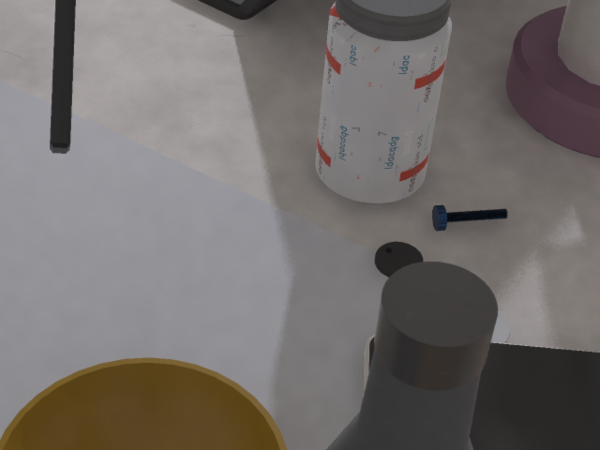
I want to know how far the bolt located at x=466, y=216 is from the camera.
664 millimeters.
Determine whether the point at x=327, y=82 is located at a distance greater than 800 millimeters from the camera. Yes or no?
No.
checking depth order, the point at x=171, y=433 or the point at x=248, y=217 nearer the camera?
The point at x=171, y=433.
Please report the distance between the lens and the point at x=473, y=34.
816 millimeters.
